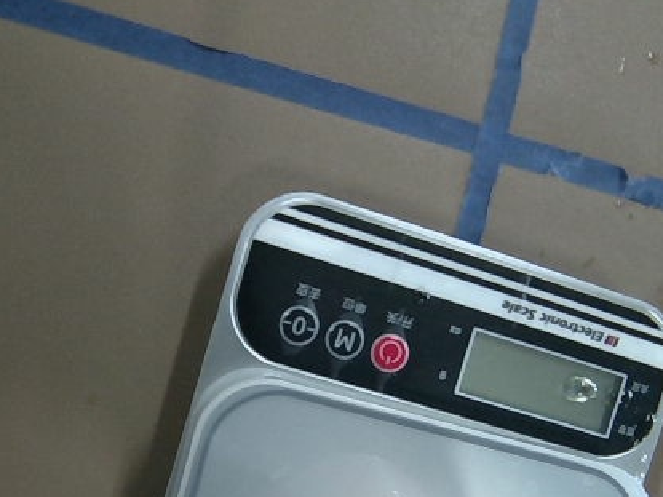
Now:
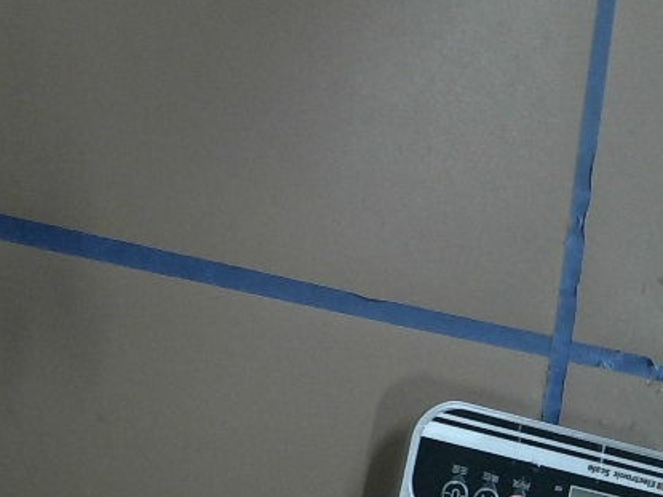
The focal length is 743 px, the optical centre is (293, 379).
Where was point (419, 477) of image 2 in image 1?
[247, 296]
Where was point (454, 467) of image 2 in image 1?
[301, 287]
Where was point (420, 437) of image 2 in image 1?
[252, 240]
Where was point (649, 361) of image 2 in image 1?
[622, 173]
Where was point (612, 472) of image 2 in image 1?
[539, 314]
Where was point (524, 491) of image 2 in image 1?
[403, 329]
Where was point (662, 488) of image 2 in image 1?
[612, 343]
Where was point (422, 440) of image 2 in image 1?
[254, 244]
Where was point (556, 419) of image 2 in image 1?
[474, 241]
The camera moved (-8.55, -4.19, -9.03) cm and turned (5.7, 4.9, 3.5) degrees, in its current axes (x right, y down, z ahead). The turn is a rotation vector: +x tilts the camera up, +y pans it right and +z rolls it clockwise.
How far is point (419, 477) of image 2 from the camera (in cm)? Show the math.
Match in image 1: (247, 296)
Lens distortion: small
Corrected for the turn = (247, 296) rotated by (-5.7, -4.9, -3.5) degrees = (180, 375)
Parallax in x = 180 - 419 = -239 px
Pixels from centre = 180 - 293 = -113 px
Depth = (focal length · move right - pixels from centre · move ahead) / parallax = (743 · (-8.55) - (-113) · (-9.03)) / (-239) = (-6352.65 - 1020.39) / (-239) = -7373.04 / (-239) = 30.8 cm
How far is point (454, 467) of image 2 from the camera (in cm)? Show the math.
Match in image 1: (301, 287)
Lens distortion: small
Corrected for the turn = (301, 287) rotated by (-5.7, -4.9, -3.5) degrees = (234, 363)
Parallax in x = 234 - 454 = -220 px
Pixels from centre = 234 - 293 = -59 px
Depth = (focal length · move right - pixels from centre · move ahead) / parallax = (743 · (-8.55) - (-59) · (-9.03)) / (-220) = (-6352.65 - 532.77) / (-220) = -6885.42 / (-220) = 31.3 cm
